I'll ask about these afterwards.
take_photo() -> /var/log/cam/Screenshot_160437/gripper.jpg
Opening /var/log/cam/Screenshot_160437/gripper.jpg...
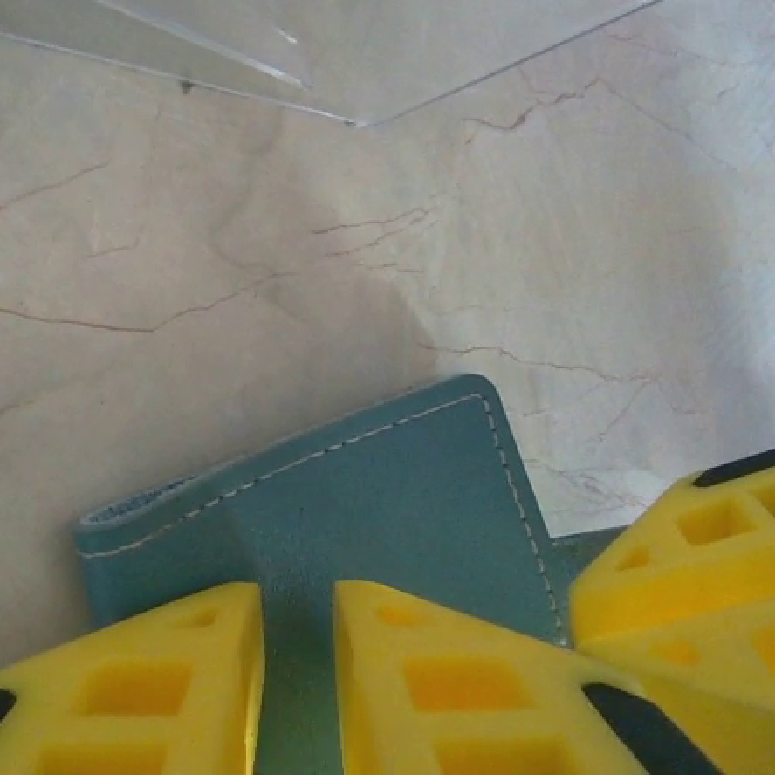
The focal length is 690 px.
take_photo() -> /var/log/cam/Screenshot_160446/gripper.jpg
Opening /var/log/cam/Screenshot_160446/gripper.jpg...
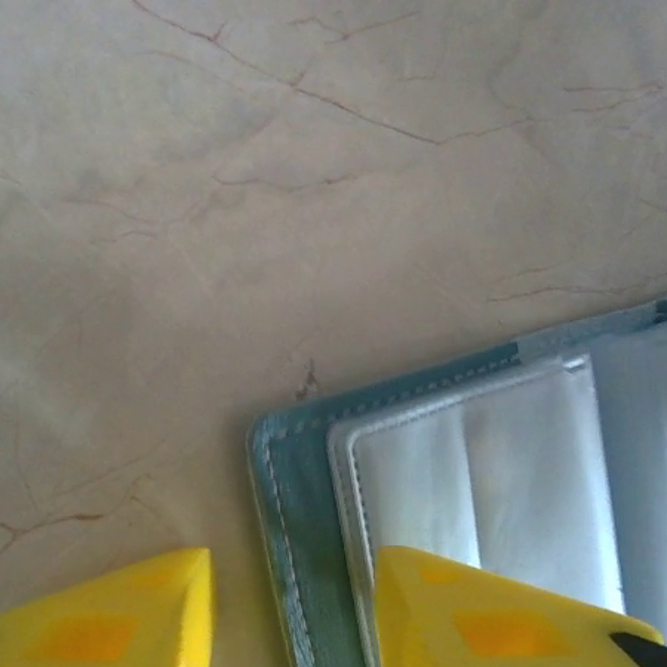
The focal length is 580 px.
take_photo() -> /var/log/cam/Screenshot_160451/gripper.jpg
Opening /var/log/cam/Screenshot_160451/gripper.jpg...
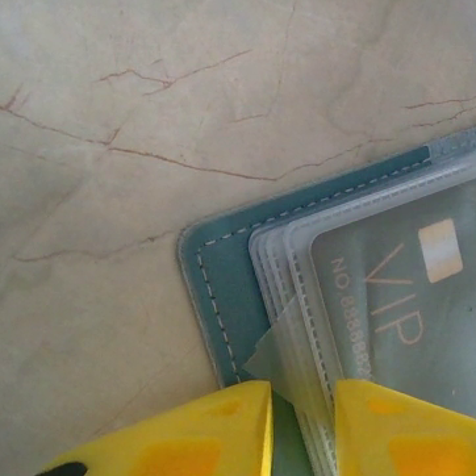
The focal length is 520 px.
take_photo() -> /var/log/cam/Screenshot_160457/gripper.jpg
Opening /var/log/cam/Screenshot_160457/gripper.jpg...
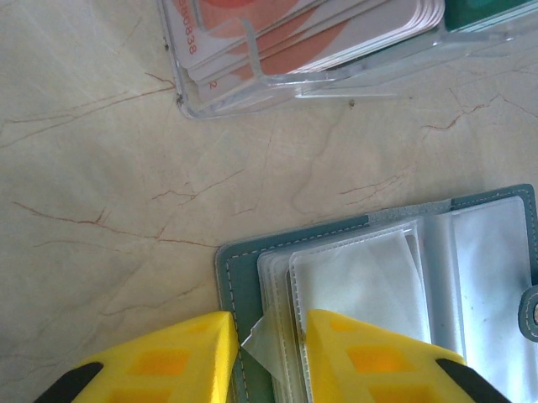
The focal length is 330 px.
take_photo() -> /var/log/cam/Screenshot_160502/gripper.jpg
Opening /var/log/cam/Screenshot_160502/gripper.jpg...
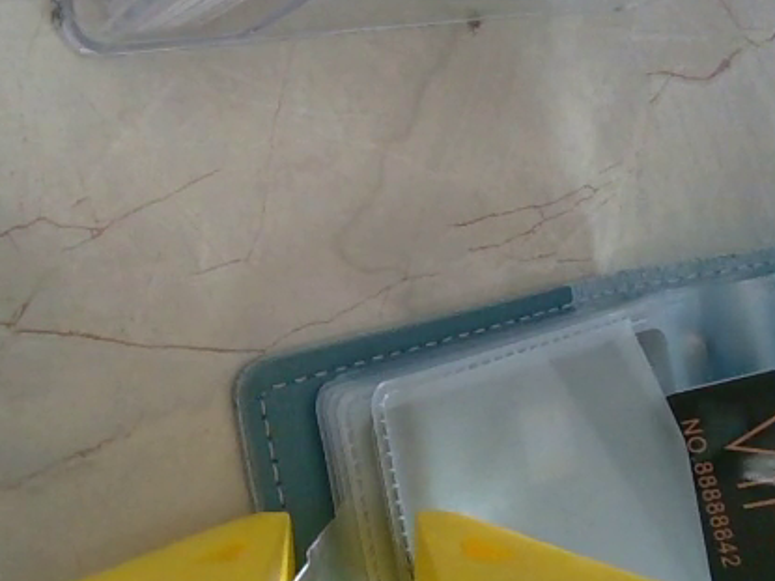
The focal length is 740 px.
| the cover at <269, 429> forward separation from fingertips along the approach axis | 1 cm |
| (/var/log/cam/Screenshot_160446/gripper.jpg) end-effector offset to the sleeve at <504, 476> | 4 cm to the right; 1 cm up; 2 cm forward |
